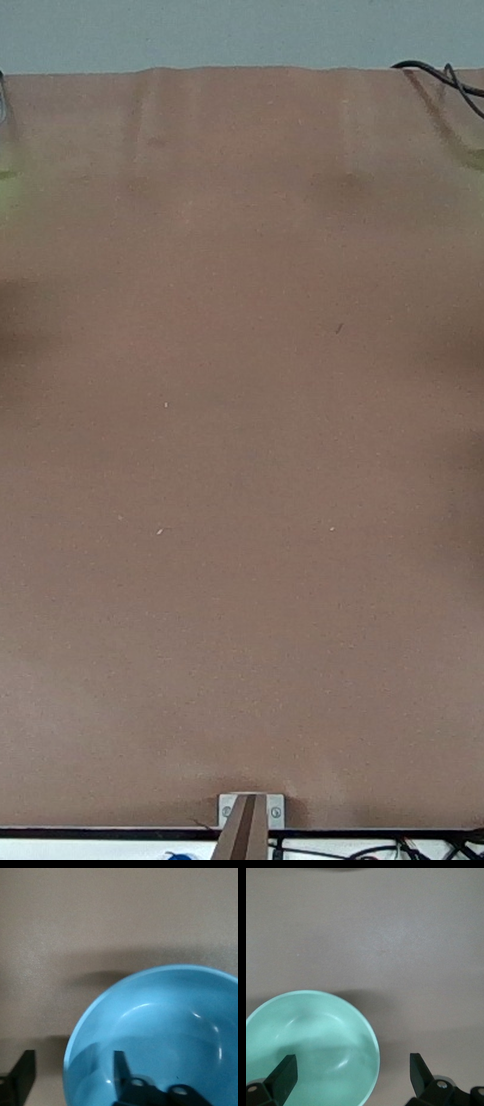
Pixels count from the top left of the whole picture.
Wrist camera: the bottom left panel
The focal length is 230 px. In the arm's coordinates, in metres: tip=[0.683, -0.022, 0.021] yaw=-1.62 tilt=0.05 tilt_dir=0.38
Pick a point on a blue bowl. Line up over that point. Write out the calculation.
Blue bowl: at (173, 1036)
Spot straight below the gripper: (73, 1070)
Gap right in the picture ≈ 0.075 m
Gap up in the picture ≈ 0.022 m
Picture right, in the arm's axes = (cos(yaw), sin(yaw)) = (cos(-1.62), sin(-1.62)) = (-0.049, -0.999)
Picture up, in the arm's axes = (-sin(yaw), cos(yaw)) = (0.999, -0.049)
Move = gap right × picture right + gap up × picture up = 0.075 × (-0.049, -0.999) + 0.022 × (0.999, -0.049) = (0.018, -0.076) m
New position = tip + move = (0.683, -0.022) + (0.018, -0.076) = (0.701, -0.098) m
Length of the move = √(0.018² + (-0.076)²) = 0.078 m
Already lined up (within 0.02 m)? 0.078 ≥ 0.02, so no
